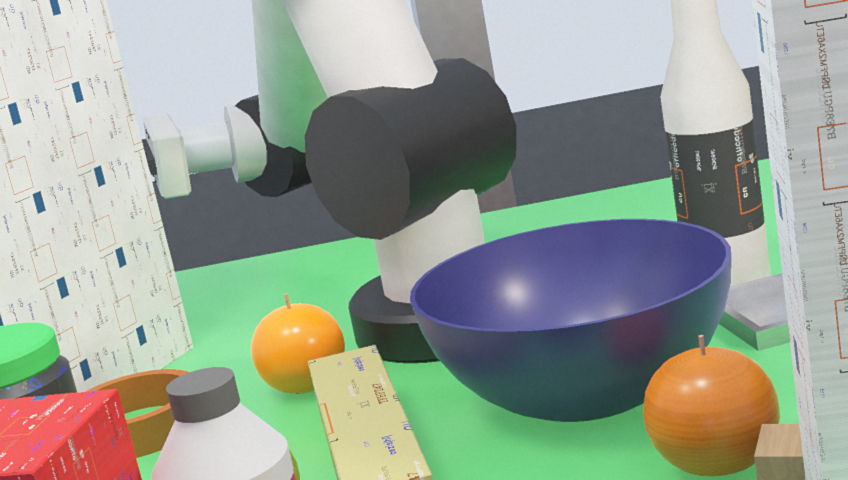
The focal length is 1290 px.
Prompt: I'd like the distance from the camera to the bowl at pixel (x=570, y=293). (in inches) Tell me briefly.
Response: It's about 33.4in away.

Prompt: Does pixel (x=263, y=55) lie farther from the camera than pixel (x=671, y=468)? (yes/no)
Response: yes

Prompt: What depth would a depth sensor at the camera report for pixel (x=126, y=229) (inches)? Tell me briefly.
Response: That's 36.7in.

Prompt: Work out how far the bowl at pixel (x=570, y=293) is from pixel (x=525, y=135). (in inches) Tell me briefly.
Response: 151.7in or so.

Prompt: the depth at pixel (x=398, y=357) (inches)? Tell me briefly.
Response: The depth is 34.6in.

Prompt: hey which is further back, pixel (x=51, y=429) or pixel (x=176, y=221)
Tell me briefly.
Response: That's pixel (x=176, y=221).

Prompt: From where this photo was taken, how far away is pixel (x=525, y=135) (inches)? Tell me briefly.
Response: Roughly 183.8in from the viewpoint.

